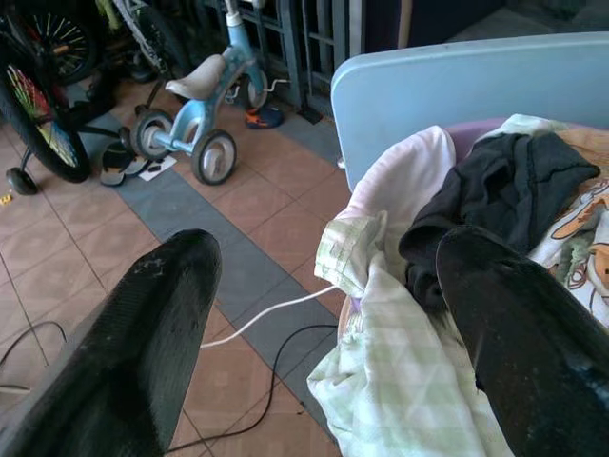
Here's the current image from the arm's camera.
(1) At what distance from the camera does the surface at (300, 273) appear? No need to be exact. Reply in plain English.
Solution: I'd say 97 cm.
(2) How far does the surface at (312, 386) lie from the point of view of this shot? No need to be exact. Reply in plain English.
Solution: Maybe 25 cm.
(3) Can you tell me whether the pale green checked cloth at (419, 381) or the black garment at (495, 196) is closer to the camera? Reply in plain English.
Solution: The pale green checked cloth is closest.
(4) How far away from the viewer does the surface at (282, 107) sit? No need to be exact. Reply in plain English.
Solution: About 136 cm from the camera.
(5) Depth to the surface at (122, 143), please. No need to be exact. Reply in plain English.
Solution: I'd say 128 cm.
(6) Compared with the surface at (4, 252), is the surface at (482, 337) closer to the camera? (Y/N)
Solution: Y
